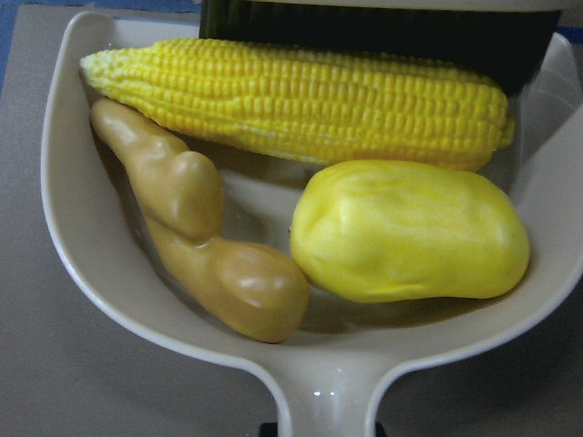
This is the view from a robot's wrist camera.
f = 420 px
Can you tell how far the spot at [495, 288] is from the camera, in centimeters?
15.9
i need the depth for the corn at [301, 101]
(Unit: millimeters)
171
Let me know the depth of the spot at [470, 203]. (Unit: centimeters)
15.9
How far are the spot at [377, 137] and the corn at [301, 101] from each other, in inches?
1.3
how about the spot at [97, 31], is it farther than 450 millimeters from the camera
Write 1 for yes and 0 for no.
0
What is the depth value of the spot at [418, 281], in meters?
0.155
